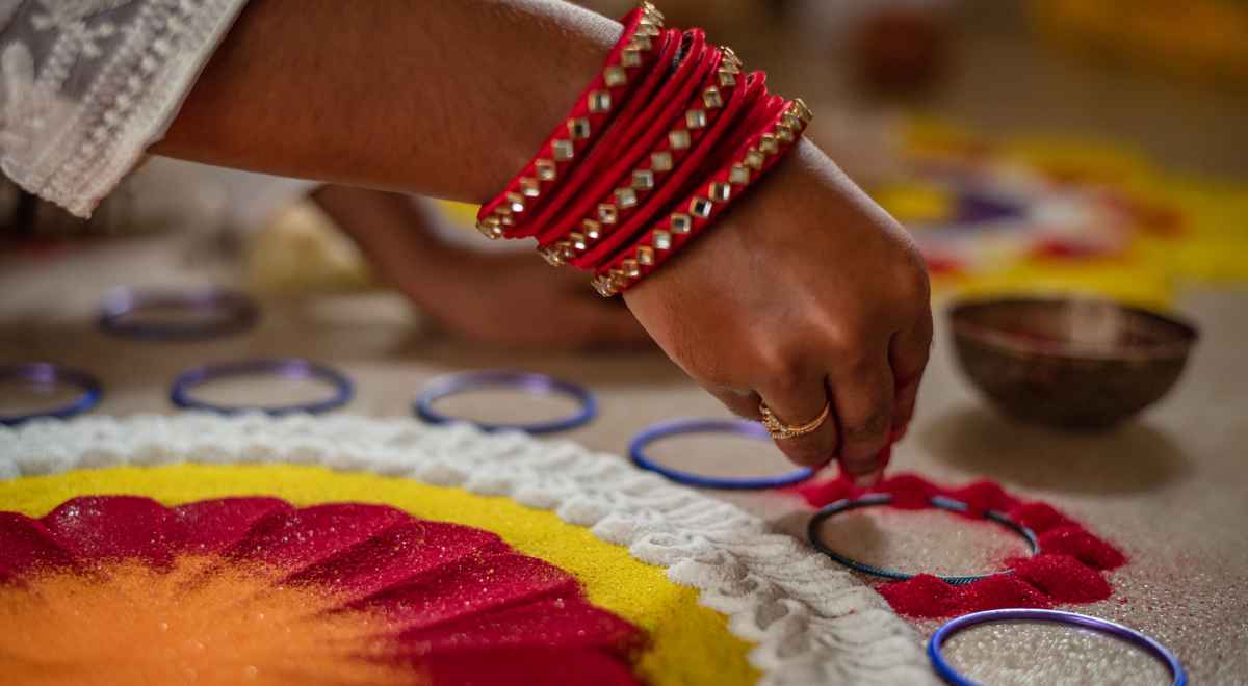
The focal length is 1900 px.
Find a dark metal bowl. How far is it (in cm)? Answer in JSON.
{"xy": [1068, 358], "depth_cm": 64.3}
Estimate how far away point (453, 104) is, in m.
0.500
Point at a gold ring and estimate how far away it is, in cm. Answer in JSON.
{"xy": [791, 429], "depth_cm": 52.9}
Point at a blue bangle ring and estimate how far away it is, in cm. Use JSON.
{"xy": [893, 573], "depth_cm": 54.2}
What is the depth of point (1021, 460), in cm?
65.3
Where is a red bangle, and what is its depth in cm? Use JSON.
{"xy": [642, 160], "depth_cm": 49.1}
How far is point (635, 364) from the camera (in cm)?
75.9
